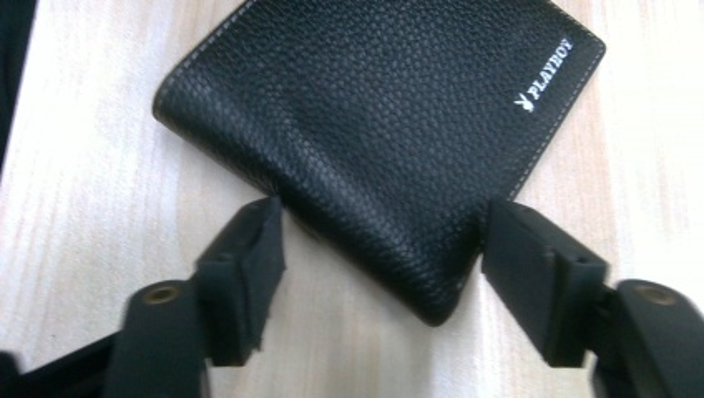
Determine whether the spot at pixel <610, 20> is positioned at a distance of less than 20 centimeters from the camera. yes
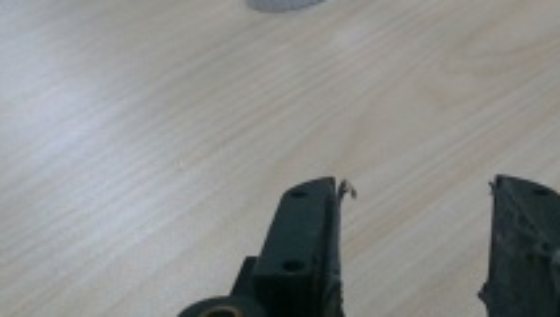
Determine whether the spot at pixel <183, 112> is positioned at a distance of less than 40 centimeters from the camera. yes
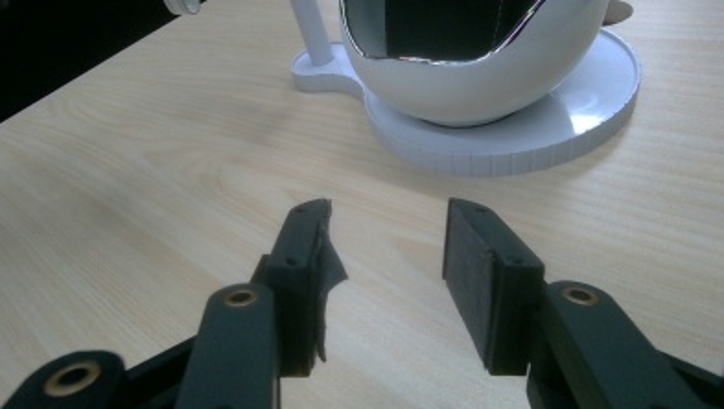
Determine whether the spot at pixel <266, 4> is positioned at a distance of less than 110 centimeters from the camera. yes
